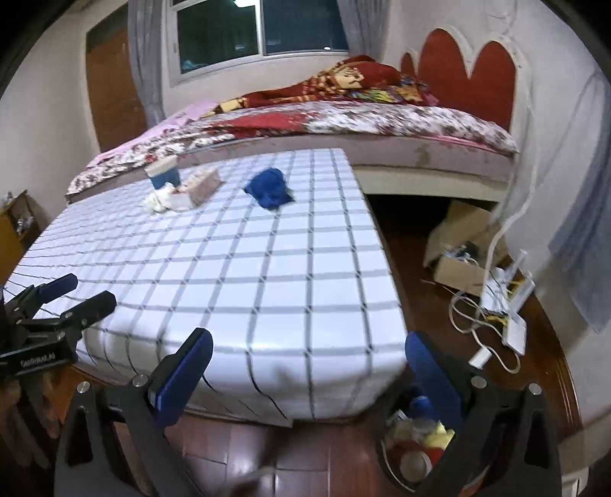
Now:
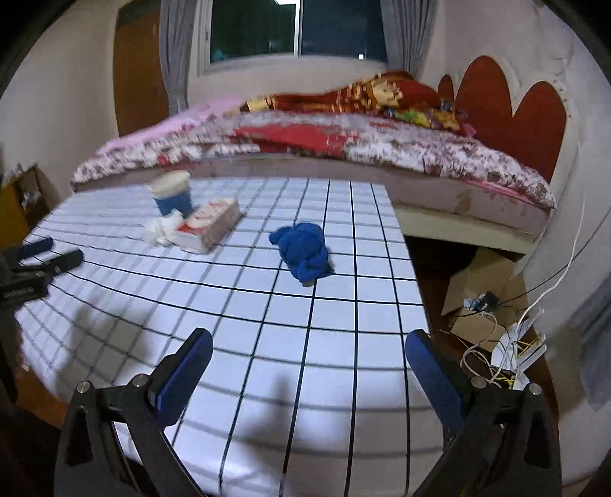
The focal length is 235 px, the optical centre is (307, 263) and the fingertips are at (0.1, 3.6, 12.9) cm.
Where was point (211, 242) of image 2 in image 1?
[198, 200]
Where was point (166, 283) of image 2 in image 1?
[163, 234]
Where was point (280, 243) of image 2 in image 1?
[249, 186]
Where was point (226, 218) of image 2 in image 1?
[209, 182]
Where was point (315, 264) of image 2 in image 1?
[276, 194]
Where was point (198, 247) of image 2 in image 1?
[187, 204]
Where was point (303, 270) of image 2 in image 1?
[267, 199]
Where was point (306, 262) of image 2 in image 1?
[269, 193]
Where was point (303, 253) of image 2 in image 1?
[266, 187]
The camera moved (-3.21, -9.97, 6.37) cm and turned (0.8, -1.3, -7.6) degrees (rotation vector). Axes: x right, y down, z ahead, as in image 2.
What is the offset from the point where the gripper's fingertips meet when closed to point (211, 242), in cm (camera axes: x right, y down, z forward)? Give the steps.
Match in image 1: (198, 200)
Lens distortion: too large to triangulate
Depth ≈ 30.6 cm
Right of the camera ≈ -13.3 cm
Down from the camera ≈ -2.9 cm
Offset = (right, down, depth) − fingertips = (-13.3, -2.9, 30.6) − (0.1, 3.6, 12.9) = (-13.4, -6.5, 17.7) cm
Between the fingers? no
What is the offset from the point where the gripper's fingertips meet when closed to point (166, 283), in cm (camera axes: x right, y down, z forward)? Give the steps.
Match in image 1: (163, 234)
Lens distortion: too large to triangulate
Depth ≈ 26.1 cm
Right of the camera ≈ -18.1 cm
Down from the camera ≈ 2.5 cm
Offset = (right, down, depth) − fingertips = (-18.1, 2.5, 26.1) − (0.1, 3.6, 12.9) = (-18.2, -1.1, 13.2) cm
Between the fingers? no
